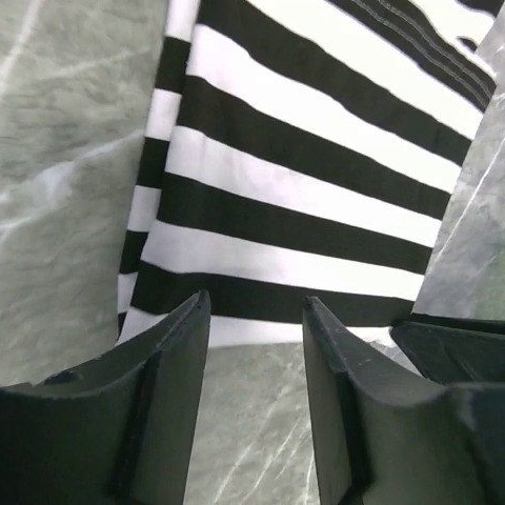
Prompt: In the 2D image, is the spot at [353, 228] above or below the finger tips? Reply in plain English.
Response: In the 2D image, the spot at [353, 228] is above the finger tips.

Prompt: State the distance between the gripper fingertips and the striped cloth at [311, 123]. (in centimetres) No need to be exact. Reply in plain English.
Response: It's 10 cm.

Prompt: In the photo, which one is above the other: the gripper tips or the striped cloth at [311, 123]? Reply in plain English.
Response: The striped cloth at [311, 123] appears above the gripper tips in the photo.

